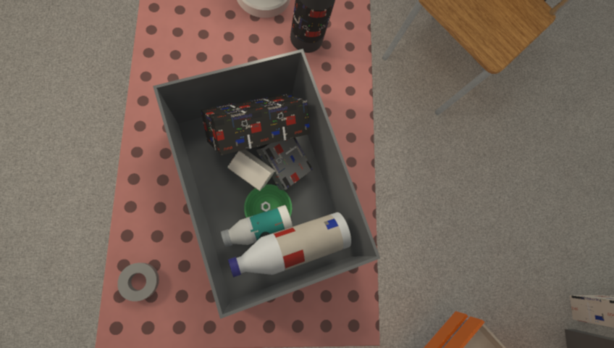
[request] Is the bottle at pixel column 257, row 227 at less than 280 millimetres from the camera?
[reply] no
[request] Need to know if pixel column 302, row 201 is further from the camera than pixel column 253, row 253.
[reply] yes
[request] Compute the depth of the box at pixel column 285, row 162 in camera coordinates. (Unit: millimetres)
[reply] Close to 708 millimetres.
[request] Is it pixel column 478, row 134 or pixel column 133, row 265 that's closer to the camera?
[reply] That's pixel column 133, row 265.
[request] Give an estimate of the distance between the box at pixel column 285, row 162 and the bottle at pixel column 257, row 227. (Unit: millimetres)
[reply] 136 millimetres or so.
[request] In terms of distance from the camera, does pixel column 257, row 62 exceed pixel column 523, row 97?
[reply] no
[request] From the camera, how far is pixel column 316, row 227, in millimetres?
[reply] Estimated at 621 millimetres.
